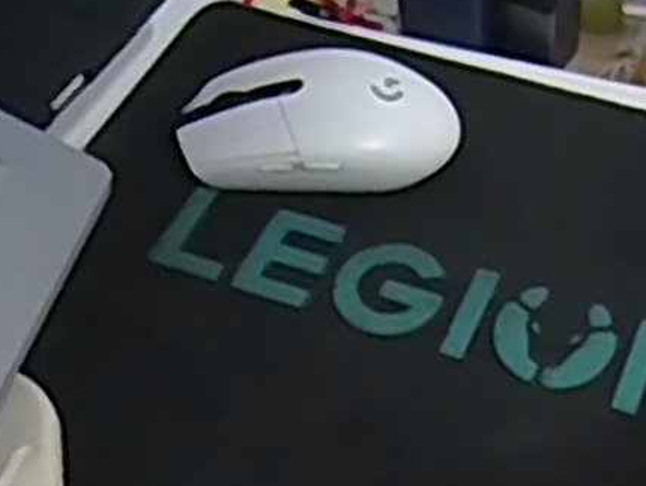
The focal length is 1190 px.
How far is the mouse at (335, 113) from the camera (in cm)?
48.8
